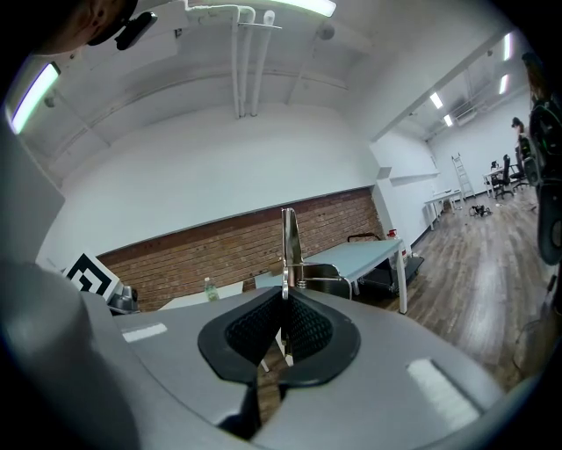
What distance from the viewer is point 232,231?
1310mm

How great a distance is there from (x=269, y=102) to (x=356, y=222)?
2210 mm

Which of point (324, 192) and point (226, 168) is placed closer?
point (226, 168)

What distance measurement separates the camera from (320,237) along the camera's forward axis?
1.547 metres

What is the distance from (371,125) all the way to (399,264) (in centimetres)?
204.0

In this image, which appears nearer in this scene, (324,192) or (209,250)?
(209,250)

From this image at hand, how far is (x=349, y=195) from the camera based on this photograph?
1784mm

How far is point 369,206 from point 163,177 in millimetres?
2735

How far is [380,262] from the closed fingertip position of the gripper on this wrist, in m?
0.985

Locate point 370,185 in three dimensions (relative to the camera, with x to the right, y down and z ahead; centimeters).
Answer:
(133.9, -56.1, 176.6)

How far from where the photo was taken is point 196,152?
3.956ft

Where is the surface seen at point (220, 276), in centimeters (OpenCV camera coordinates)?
(-61.5, 54.7, 120.0)

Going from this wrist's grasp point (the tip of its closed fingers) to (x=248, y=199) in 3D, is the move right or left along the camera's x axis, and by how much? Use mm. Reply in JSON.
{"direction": "left", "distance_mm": 331}

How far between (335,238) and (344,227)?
0.229 metres

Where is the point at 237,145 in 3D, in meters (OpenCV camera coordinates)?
(-0.509, -0.869, 1.342)

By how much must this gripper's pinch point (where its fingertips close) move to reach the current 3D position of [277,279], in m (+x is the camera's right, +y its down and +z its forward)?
(-0.029, 0.415, 0.922)

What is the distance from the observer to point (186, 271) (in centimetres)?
112.0

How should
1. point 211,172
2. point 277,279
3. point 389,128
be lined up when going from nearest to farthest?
point 277,279 < point 211,172 < point 389,128

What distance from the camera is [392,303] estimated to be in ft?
3.361

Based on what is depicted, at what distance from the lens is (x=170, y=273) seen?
106.7 cm

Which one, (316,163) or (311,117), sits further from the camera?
(311,117)

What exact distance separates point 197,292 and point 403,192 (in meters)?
3.780

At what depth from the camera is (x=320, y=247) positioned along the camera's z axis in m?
1.521

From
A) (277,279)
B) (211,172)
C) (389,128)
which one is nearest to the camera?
(277,279)

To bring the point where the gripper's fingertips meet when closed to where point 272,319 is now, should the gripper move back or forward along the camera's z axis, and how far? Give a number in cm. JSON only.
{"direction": "back", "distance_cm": 2.1}

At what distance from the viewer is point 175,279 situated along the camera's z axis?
1070mm

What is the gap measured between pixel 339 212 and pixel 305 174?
2.239ft
